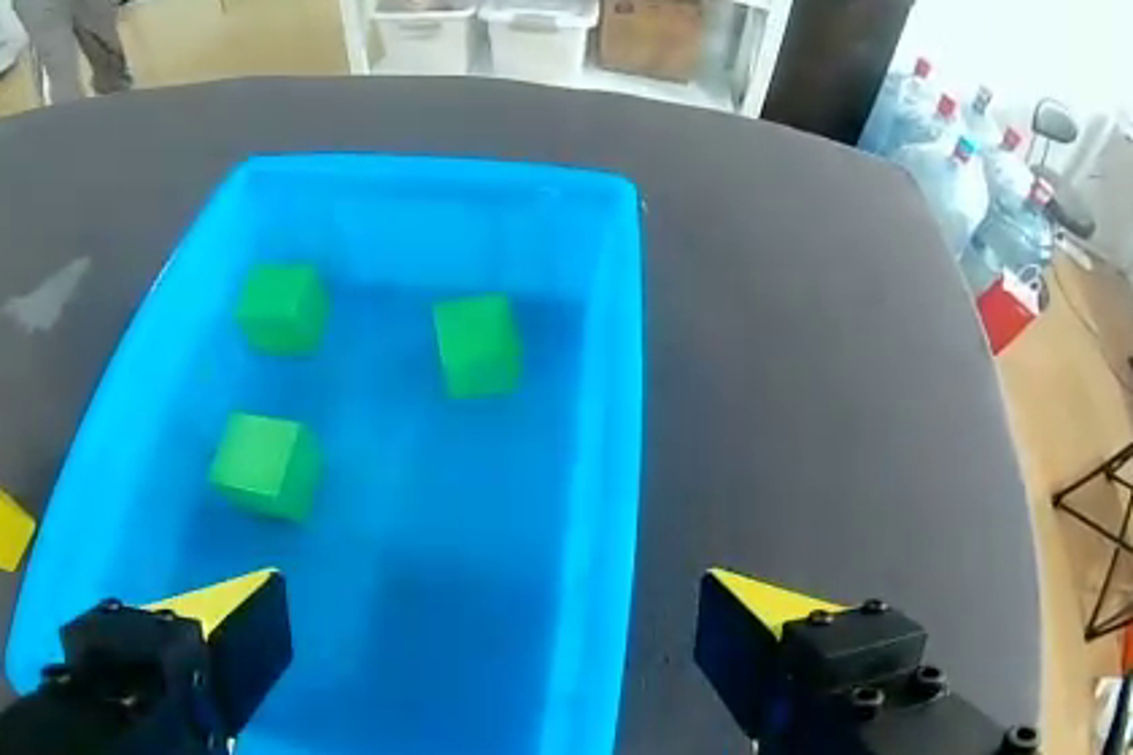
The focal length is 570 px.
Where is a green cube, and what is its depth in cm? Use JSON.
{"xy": [476, 330], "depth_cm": 21.4}
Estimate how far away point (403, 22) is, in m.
1.264
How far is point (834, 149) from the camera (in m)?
0.352
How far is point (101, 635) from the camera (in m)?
0.060
